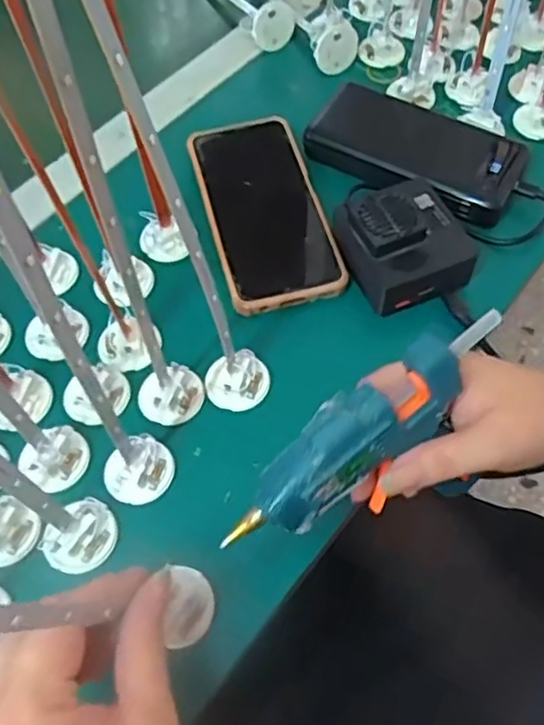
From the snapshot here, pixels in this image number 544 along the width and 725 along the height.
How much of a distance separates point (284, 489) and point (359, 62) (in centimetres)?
41.6

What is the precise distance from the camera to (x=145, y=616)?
0.899 ft

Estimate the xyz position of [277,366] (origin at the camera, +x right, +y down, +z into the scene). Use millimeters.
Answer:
(4, 3, 427)

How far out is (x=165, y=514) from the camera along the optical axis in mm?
382

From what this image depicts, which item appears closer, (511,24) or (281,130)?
(511,24)

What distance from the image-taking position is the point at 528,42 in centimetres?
55.8

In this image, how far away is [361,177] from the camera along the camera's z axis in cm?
49.4

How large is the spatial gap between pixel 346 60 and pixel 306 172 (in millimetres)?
129

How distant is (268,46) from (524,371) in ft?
1.246

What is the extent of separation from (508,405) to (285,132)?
0.962ft

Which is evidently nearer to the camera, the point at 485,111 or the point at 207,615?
the point at 207,615

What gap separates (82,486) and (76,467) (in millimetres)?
13

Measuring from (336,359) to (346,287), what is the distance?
50 mm

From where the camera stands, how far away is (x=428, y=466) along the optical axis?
12.29 inches

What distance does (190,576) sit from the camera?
350mm

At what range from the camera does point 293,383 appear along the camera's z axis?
0.426m

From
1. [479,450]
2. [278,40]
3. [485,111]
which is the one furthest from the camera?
[278,40]

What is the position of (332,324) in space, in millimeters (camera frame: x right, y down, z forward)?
(40, -25, 438)

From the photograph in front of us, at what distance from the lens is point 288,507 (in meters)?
0.297

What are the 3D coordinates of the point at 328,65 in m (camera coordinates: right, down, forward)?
(0.047, -0.245, 0.552)

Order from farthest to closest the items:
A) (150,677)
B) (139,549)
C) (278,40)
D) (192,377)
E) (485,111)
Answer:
(278,40)
(485,111)
(192,377)
(139,549)
(150,677)

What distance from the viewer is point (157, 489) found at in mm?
384

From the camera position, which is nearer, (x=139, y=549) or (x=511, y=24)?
(x=139, y=549)
